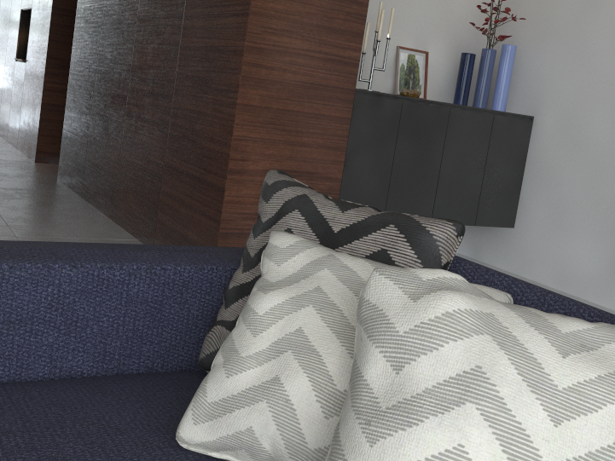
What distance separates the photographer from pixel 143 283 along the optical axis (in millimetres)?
1373

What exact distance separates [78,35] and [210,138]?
2.48 meters

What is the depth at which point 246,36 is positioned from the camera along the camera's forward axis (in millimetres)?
2906

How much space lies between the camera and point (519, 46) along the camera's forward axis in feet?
13.1

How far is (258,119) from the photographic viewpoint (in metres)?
3.02

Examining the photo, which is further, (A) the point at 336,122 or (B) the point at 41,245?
(A) the point at 336,122

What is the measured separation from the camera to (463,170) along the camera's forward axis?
145 inches

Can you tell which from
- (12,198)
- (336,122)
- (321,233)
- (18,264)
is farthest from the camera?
(12,198)

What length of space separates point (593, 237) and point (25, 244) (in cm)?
290

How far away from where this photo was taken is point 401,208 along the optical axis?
3.55m

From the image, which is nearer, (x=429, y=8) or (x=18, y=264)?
(x=18, y=264)

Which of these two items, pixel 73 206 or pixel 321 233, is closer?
pixel 321 233

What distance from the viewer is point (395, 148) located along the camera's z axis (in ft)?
11.3

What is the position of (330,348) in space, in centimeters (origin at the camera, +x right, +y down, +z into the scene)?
(3, 16, 107)

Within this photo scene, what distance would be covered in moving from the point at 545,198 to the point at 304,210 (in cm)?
271

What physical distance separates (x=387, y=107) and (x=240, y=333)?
7.82ft

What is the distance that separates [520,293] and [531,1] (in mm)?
3137

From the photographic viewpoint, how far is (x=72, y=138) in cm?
511

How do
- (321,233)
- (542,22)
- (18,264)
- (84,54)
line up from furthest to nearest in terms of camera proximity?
1. (84,54)
2. (542,22)
3. (321,233)
4. (18,264)

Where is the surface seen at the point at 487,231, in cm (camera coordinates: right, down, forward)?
(97, 0, 415)

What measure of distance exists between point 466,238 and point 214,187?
5.76 ft

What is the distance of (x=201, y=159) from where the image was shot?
127 inches

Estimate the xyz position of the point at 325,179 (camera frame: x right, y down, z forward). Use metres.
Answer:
(0.08, -0.22, 3.25)
